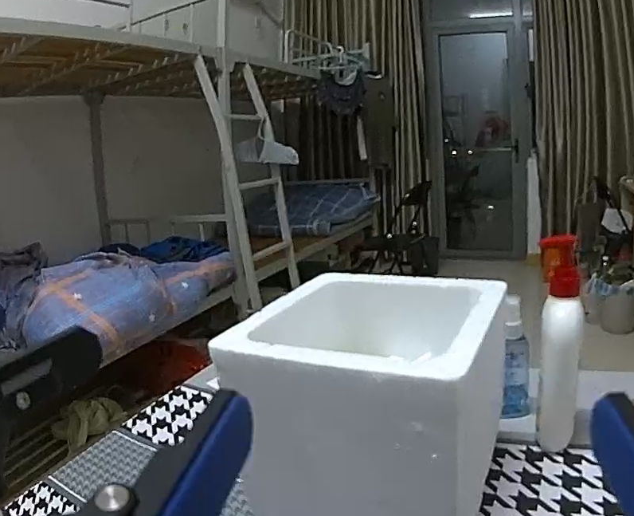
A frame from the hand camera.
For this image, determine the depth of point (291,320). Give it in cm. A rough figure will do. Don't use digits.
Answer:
Thirty-nine centimetres
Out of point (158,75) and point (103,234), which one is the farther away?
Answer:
Point (103,234)
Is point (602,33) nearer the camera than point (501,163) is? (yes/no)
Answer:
Yes
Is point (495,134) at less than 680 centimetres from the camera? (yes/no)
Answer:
Yes
